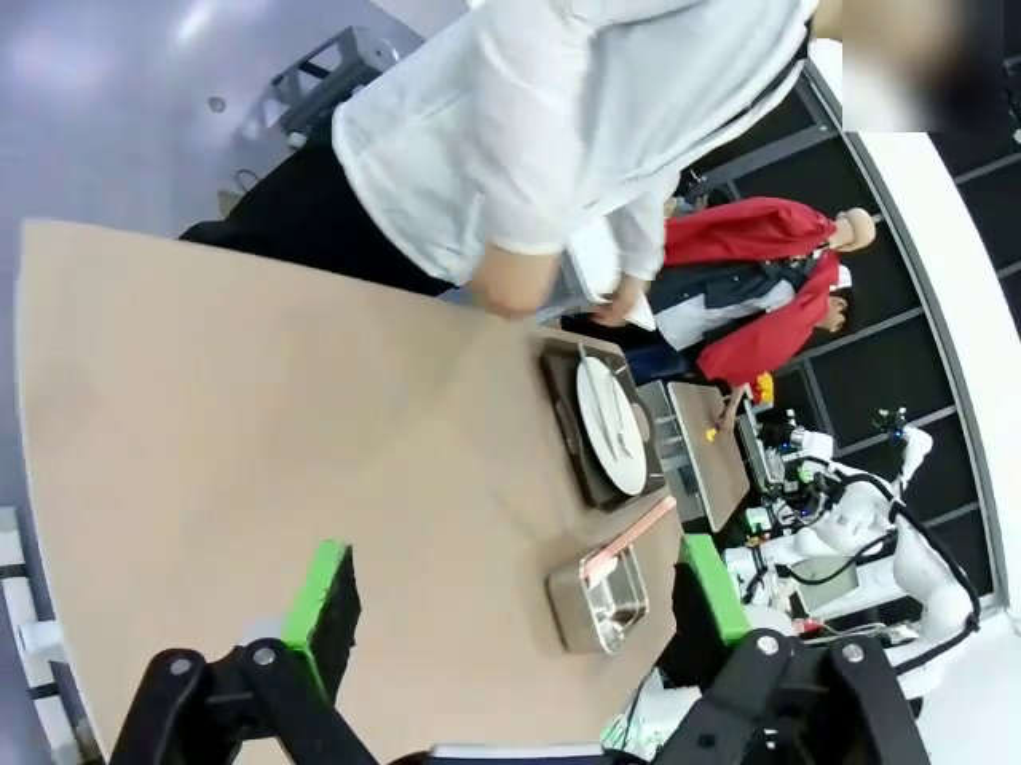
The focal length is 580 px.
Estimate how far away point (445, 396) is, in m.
0.639
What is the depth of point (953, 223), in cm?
327.3
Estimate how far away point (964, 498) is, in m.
3.341
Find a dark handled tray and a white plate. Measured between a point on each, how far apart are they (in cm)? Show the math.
Dark handled tray: pixel (559, 359), depth: about 94.1 cm
White plate: pixel (626, 466), depth: about 99.3 cm
Difference across the image: about 22.0 cm
Depth difference = 99.3 - 94.1 = 5.2 cm
Total distance = sqrt(difference across the image^2 + depth difference^2) = sqrt(22.0^2 + 5.2^2) = 22.6 cm
